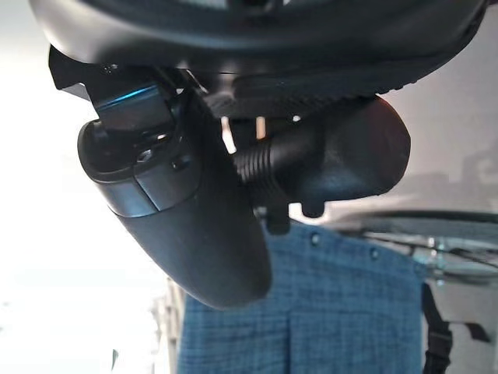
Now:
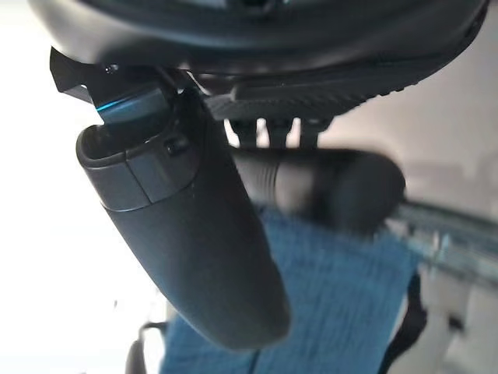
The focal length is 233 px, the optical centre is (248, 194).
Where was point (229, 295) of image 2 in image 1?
moved
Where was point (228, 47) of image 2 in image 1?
on the gripper
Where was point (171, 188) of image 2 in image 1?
on the gripper
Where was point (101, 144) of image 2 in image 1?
on the gripper
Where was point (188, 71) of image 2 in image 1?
on the gripper
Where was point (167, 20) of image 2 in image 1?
on the gripper
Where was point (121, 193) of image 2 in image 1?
on the gripper
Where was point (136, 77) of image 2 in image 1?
on the gripper
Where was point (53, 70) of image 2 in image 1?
on the gripper
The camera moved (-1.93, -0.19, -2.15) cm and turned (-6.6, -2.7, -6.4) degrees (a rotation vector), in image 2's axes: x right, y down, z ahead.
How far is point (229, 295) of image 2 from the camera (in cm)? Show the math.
Same point in image 1: it moved, so can't triangulate
Depth by eye ≈ 8.2 cm
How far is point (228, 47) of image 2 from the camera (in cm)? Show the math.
Same point in image 1: it moves with the camera, so can't triangulate
Depth by eye ≈ 4.5 cm
